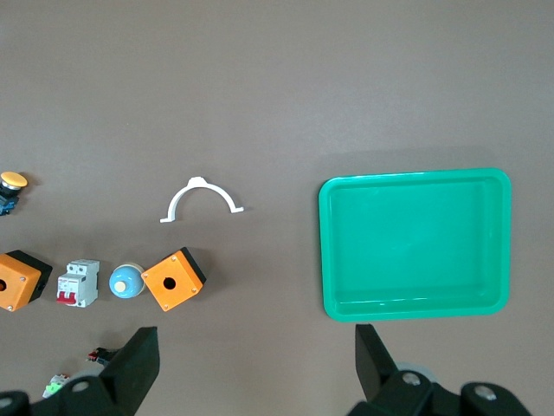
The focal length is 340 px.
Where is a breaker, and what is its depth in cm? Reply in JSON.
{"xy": [78, 285], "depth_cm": 57.1}
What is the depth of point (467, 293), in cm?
61.8
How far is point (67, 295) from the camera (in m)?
0.570
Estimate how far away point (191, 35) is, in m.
0.580
